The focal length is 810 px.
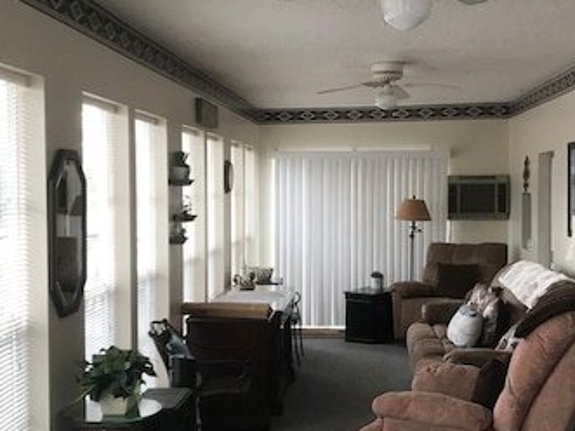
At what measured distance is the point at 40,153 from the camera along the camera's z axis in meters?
3.47

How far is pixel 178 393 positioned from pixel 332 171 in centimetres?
542

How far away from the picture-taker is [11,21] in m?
3.18

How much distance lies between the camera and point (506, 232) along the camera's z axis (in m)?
8.88

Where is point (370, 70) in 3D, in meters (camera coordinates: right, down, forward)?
(0.63, -1.08, 6.10)

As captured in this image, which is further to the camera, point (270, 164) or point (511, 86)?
point (270, 164)

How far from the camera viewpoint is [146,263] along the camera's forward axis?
17.4 feet

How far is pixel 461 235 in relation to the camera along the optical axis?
9054 millimetres

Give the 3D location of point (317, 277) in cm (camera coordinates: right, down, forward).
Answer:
(34, 71, 928)

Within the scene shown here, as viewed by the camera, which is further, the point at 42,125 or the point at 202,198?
the point at 202,198

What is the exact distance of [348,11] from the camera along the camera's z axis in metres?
4.13

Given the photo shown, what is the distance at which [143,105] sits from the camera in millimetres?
4841

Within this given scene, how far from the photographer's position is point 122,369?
3.54m

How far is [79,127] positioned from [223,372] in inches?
90.3

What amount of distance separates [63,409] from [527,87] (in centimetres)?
535

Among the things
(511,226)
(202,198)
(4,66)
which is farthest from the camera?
(511,226)

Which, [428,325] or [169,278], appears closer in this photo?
[169,278]

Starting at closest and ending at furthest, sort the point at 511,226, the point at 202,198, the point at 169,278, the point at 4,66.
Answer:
the point at 4,66
the point at 169,278
the point at 202,198
the point at 511,226

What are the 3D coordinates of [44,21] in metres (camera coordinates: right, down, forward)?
(-1.02, -0.81, 3.47)

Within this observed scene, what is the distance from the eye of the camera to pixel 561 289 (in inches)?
149

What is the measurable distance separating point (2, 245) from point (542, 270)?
13.2 feet

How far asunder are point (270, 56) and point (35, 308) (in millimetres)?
2698

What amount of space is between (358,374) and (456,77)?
2734 millimetres
